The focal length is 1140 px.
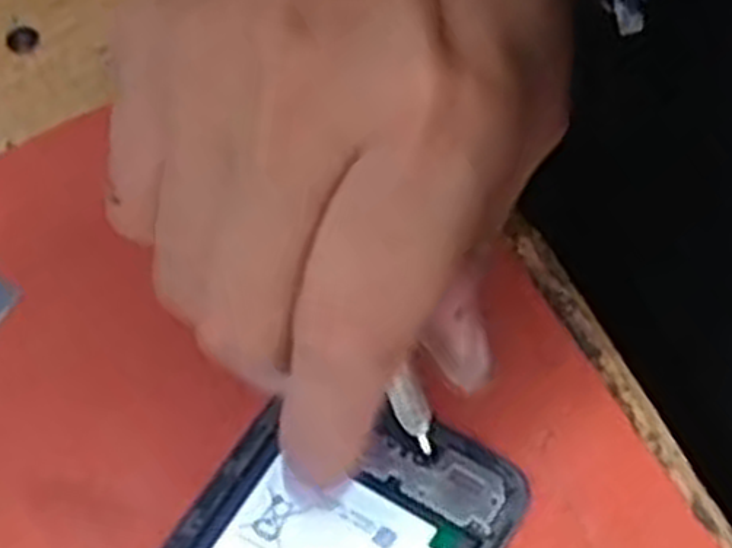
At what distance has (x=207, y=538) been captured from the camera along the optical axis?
11.78 inches

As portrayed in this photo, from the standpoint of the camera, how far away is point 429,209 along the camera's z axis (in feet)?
0.653

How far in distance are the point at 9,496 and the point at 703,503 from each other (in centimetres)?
19.3

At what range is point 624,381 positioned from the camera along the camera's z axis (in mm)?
326

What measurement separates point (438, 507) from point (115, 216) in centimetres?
11.8

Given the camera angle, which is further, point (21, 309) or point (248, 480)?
point (21, 309)

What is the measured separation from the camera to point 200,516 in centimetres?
30.4

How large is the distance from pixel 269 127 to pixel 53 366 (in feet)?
0.523

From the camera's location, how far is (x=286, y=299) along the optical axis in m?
0.210

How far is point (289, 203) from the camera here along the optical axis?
0.674ft

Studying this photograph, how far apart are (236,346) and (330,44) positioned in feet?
0.193

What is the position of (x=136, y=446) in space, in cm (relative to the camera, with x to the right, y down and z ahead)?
(-6.4, 4.9, 32.0)

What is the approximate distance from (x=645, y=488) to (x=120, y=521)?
14.5 centimetres

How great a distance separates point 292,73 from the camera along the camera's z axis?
0.657ft

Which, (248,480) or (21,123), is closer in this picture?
(248,480)

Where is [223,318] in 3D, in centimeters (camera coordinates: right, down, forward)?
(-2.7, 0.9, 22.0)

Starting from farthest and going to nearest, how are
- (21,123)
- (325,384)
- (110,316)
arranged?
(21,123), (110,316), (325,384)

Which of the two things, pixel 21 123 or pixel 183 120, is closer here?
pixel 183 120

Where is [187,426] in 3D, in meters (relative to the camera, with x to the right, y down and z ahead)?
(-0.050, 0.043, 0.320)

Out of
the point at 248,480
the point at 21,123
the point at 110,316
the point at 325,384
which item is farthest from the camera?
the point at 21,123

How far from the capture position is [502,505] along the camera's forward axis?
29.8cm

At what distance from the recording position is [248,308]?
0.706 feet

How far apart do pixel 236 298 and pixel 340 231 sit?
0.028m
